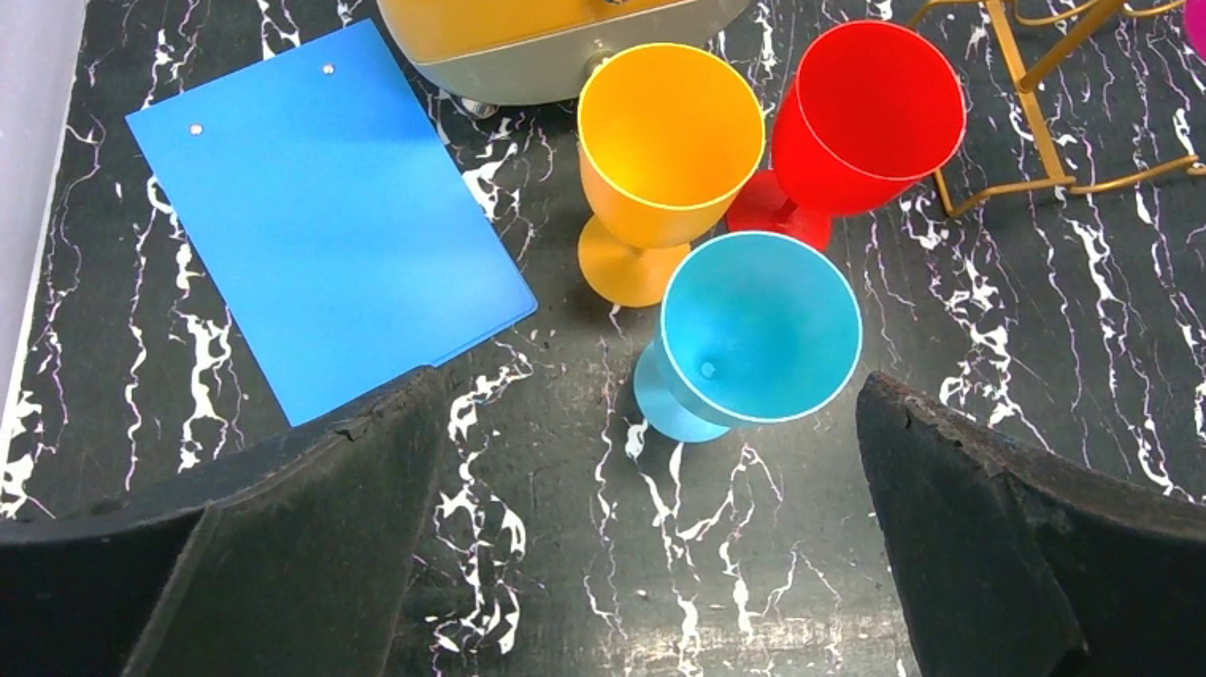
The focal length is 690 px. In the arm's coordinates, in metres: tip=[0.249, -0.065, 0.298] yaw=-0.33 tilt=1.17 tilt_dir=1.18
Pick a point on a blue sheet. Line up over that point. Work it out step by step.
Blue sheet: at (357, 260)
Going straight down, the gripper lands at: (589, 463)
Gap right in the picture ≈ -0.149 m
Gap up in the picture ≈ 0.120 m
Picture right, in the arm's axes = (cos(yaw), sin(yaw)) = (cos(-0.33), sin(-0.33)) = (0.946, -0.324)
Picture up, in the arm's axes = (-sin(yaw), cos(yaw)) = (0.324, 0.946)
Move = gap right × picture right + gap up × picture up = -0.149 × (0.946, -0.324) + 0.120 × (0.324, 0.946) = (-0.102, 0.162) m
New position = tip + move = (0.249, -0.065) + (-0.102, 0.162) = (0.147, 0.097) m
Distance to move = √((-0.102)² + 0.162²) = 0.191 m
Lined up already (within 0.02 m)? 0.191 ≥ 0.02, so no
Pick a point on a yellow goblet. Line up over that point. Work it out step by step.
Yellow goblet: at (670, 110)
Going straight down, the gripper lands at: (589, 463)
Gap right in the picture ≈ 0.030 m
Gap up in the picture ≈ 0.167 m
Picture right, in the arm's axes = (cos(yaw), sin(yaw)) = (cos(-0.33), sin(-0.33)) = (0.946, -0.324)
Picture up, in the arm's axes = (-sin(yaw), cos(yaw)) = (0.324, 0.946)
Move = gap right × picture right + gap up × picture up = 0.030 × (0.946, -0.324) + 0.167 × (0.324, 0.946) = (0.082, 0.148) m
New position = tip + move = (0.249, -0.065) + (0.082, 0.148) = (0.331, 0.083) m
Distance to move = √(0.082² + 0.148²) = 0.169 m
Lined up already (within 0.02 m)? 0.169 ≥ 0.02, so no
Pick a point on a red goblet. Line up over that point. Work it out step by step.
Red goblet: at (871, 121)
Going straight down, the gripper lands at: (589, 463)
Gap right in the picture ≈ 0.143 m
Gap up in the picture ≈ 0.177 m
Picture right, in the arm's axes = (cos(yaw), sin(yaw)) = (cos(-0.33), sin(-0.33)) = (0.946, -0.324)
Picture up, in the arm's axes = (-sin(yaw), cos(yaw)) = (0.324, 0.946)
Move = gap right × picture right + gap up × picture up = 0.143 × (0.946, -0.324) + 0.177 × (0.324, 0.946) = (0.193, 0.121) m
New position = tip + move = (0.249, -0.065) + (0.193, 0.121) = (0.442, 0.056) m
Distance to move = √(0.193² + 0.121²) = 0.228 m
Lined up already (within 0.02 m)? 0.228 ≥ 0.02, so no
